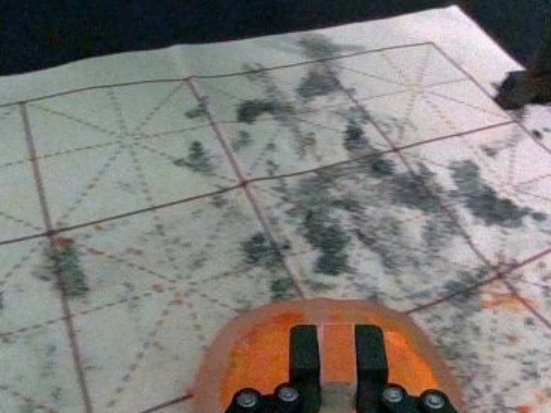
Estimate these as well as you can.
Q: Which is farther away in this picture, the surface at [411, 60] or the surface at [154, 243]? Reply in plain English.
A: the surface at [411, 60]
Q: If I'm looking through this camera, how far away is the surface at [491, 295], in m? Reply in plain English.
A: 0.285 meters, roughly.
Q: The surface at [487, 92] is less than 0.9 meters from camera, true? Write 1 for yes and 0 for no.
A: 1
